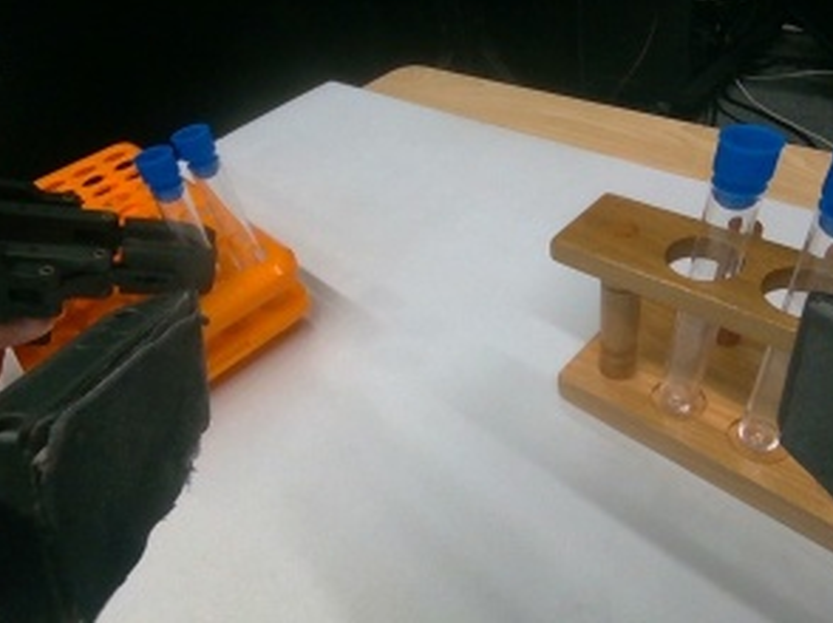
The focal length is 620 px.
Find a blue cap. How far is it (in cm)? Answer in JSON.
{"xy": [749, 143], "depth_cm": 16.2}
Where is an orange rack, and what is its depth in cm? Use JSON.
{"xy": [256, 301], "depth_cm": 29.1}
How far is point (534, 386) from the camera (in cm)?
27.2
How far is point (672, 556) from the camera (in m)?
0.205
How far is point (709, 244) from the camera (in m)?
0.183
